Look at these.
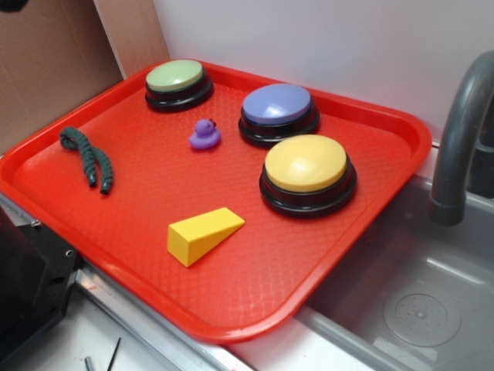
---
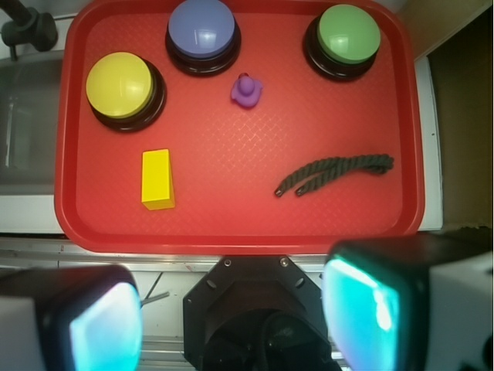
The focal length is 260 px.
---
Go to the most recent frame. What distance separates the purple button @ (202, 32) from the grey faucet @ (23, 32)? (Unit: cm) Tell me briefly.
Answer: The distance is about 21.3 centimetres.
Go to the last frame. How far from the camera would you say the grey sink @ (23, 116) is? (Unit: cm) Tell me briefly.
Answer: 29.1 centimetres from the camera.
